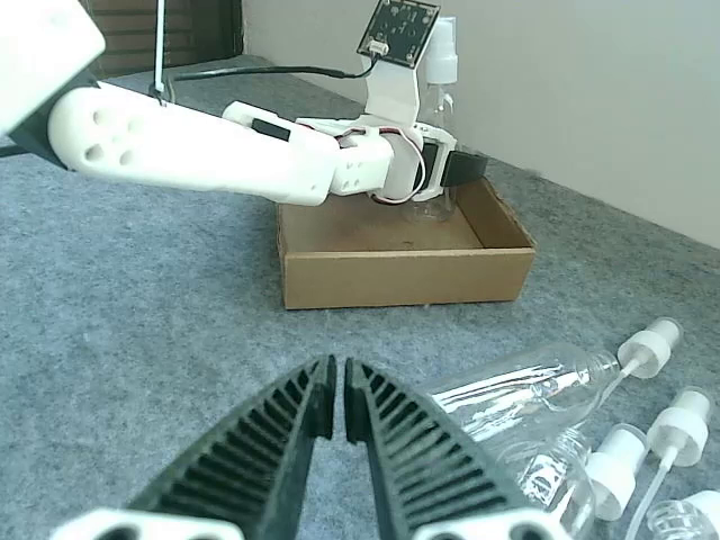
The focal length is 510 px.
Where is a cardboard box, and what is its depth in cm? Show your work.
Position in the image: (421, 270)
Edges: (279, 252), (529, 237)
Size in pixels = √((529 - 279)² + (252 - 237)²) = 250 px
Physical size ≈ 15.4 cm
Depth = focal length × physical size / size in pixels = 510 × 15.4 / 250 = 31.4 cm
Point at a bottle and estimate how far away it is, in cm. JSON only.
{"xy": [531, 394], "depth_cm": 26.9}
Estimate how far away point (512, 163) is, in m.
0.51
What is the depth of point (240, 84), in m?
0.63
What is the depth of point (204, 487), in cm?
8.1
